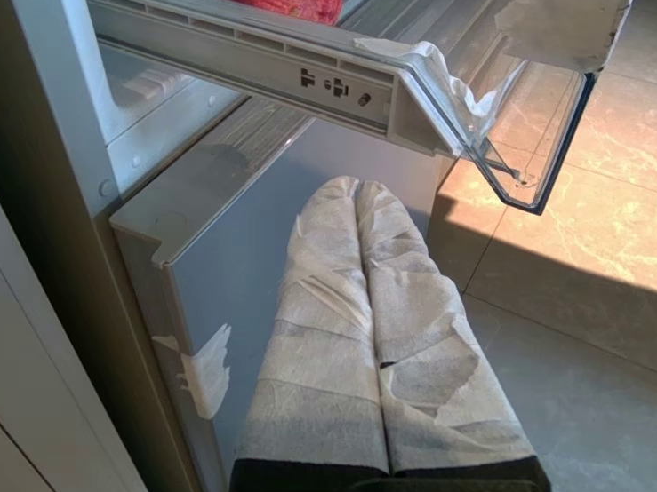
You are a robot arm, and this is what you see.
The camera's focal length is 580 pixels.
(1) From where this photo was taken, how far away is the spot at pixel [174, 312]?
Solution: 359 millimeters.
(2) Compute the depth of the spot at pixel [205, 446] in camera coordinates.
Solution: 515 millimeters.
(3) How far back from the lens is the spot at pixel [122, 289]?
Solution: 371 millimeters.
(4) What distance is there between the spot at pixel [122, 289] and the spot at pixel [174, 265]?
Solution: 64 millimeters.
